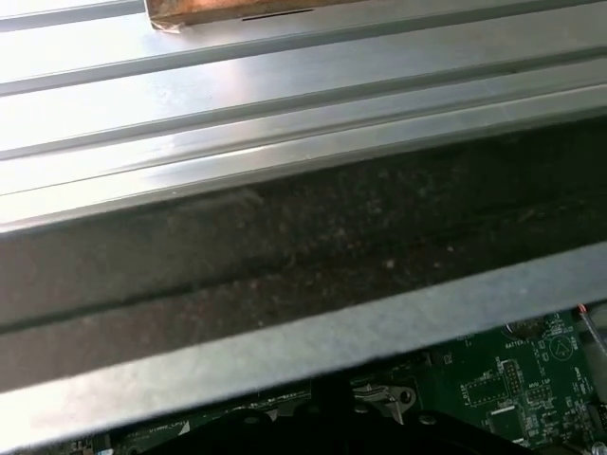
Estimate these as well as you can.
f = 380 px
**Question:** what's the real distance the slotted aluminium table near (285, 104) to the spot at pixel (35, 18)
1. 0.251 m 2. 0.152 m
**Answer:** 2. 0.152 m

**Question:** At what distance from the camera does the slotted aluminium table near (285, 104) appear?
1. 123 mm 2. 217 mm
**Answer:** 2. 217 mm

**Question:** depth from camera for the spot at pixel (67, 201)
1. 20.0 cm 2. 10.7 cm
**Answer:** 1. 20.0 cm

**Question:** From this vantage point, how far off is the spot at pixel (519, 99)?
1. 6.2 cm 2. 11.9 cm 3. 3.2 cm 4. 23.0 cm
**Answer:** 4. 23.0 cm

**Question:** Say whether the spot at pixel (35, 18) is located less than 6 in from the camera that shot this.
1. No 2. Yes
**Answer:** 1. No

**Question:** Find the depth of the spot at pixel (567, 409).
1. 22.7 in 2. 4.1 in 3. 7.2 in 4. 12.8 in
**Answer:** 3. 7.2 in

